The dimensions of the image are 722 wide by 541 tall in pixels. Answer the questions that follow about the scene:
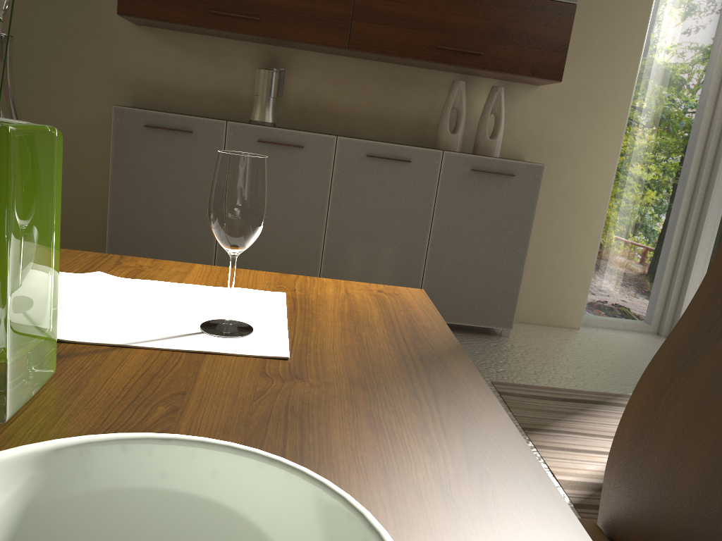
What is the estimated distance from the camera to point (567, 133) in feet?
12.3

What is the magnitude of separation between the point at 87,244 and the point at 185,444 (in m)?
3.69

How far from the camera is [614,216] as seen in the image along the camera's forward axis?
4023 millimetres

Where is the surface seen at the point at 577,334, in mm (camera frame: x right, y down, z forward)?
(1369, 403, 3949)

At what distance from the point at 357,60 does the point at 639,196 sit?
1.99 meters

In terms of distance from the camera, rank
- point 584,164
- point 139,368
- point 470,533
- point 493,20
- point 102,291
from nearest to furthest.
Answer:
point 470,533, point 139,368, point 102,291, point 493,20, point 584,164

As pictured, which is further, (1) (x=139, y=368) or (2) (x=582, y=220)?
(2) (x=582, y=220)

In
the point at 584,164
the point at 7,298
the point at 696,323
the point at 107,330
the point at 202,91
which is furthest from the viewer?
the point at 584,164

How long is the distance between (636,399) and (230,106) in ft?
9.96

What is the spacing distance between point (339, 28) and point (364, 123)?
1.99 ft

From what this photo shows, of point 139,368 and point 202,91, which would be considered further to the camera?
point 202,91

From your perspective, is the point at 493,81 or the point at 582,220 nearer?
the point at 493,81

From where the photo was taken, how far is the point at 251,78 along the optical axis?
354cm

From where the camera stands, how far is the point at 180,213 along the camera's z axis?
335 cm

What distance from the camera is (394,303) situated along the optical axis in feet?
3.54

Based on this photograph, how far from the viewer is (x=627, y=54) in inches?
145

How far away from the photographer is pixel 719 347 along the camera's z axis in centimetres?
91

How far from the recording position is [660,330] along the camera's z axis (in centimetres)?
420

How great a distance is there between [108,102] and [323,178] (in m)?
1.30

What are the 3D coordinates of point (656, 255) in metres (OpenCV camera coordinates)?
(1.94, -0.10, 4.11)

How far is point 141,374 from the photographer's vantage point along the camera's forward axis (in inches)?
26.2

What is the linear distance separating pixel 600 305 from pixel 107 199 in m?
3.17

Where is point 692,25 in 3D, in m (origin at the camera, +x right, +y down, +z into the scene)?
(2.00, -1.49, 3.78)
